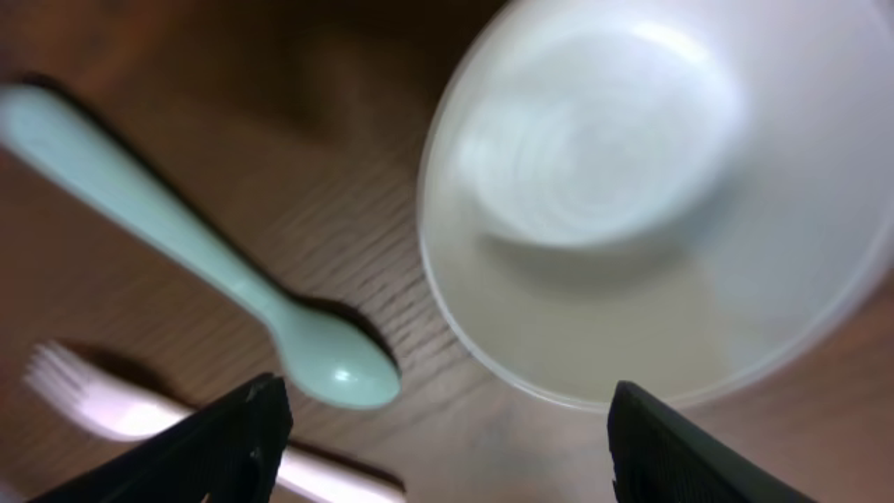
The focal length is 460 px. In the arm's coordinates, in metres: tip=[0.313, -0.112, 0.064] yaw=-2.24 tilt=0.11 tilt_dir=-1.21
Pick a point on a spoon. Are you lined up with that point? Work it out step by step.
Spoon: pixel (340, 368)
Going straight down, the gripper lands at: (431, 276)
Gap right in the picture ≈ -0.035 m
Gap up in the picture ≈ -0.033 m
Picture right, in the arm's axes = (cos(yaw), sin(yaw)) = (cos(-2.24), sin(-2.24)) = (-0.620, -0.784)
Picture up, in the arm's axes = (-sin(yaw), cos(yaw)) = (0.784, -0.620)
Move = gap right × picture right + gap up × picture up = -0.035 × (-0.620, -0.784) + (-0.033) × (0.784, -0.620) = (-0.004, 0.048) m
New position = tip + move = (0.313, -0.112) + (-0.004, 0.048) = (0.309, -0.064) m
Length of the move = √((-0.004)² + 0.048²) = 0.048 m
Lined up (within 0.02 m)? 0.048 ≥ 0.02, so no
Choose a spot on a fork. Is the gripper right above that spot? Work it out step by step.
Fork: pixel (119, 411)
Going straight down, the gripper lands at: (431, 276)
Gap right in the picture ≈ -0.119 m
Gap up in the picture ≈ -0.051 m
Picture right, in the arm's axes = (cos(yaw), sin(yaw)) = (cos(-2.24), sin(-2.24)) = (-0.620, -0.784)
Picture up, in the arm's axes = (-sin(yaw), cos(yaw)) = (0.784, -0.620)
Move = gap right × picture right + gap up × picture up = -0.119 × (-0.620, -0.784) + (-0.051) × (0.784, -0.620) = (0.034, 0.125) m
New position = tip + move = (0.313, -0.112) + (0.034, 0.125) = (0.347, 0.013) m
Length of the move = √(0.034² + 0.125²) = 0.130 m
Lined up (within 0.02 m)? 0.130 ≥ 0.02, so no
